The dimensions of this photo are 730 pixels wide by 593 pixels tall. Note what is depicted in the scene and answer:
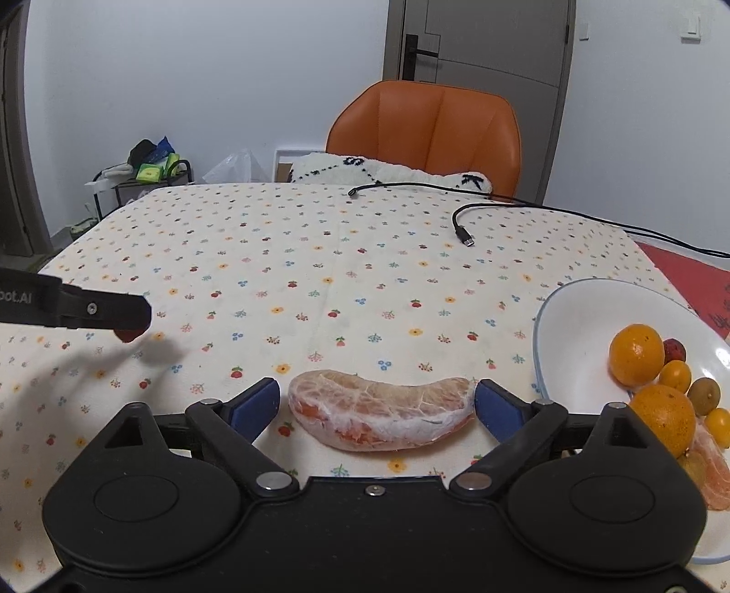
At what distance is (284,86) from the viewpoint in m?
1.344

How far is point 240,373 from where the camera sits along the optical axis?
0.561ft

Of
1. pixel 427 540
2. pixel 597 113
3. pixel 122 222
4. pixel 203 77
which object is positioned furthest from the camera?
pixel 203 77

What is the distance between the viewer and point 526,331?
21.5 centimetres

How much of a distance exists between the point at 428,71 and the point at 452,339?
5.000 feet

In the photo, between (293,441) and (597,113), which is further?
(597,113)

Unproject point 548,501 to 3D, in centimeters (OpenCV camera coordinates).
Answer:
(3.0, 3.5, 4.7)

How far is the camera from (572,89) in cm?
118.3

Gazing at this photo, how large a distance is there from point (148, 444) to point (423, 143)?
2.812ft

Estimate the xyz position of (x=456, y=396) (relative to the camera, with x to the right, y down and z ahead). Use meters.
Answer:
(0.033, 0.039, 0.134)

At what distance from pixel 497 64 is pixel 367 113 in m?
0.970

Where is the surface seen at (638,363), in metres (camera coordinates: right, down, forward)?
(0.153, 0.036, 0.153)

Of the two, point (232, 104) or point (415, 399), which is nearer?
point (415, 399)

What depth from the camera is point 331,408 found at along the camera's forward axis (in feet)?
0.401

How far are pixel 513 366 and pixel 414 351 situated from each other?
6.1cm

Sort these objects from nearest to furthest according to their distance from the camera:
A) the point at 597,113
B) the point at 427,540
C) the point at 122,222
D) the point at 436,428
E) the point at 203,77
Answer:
the point at 427,540 → the point at 436,428 → the point at 122,222 → the point at 597,113 → the point at 203,77

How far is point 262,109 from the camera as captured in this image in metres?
1.406

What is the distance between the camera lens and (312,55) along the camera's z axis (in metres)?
1.256

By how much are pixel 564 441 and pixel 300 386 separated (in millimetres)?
98

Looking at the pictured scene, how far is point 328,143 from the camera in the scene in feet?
2.583

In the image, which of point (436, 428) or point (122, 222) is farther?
point (122, 222)

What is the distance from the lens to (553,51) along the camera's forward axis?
113.6 centimetres

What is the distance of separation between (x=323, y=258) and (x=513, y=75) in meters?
1.575
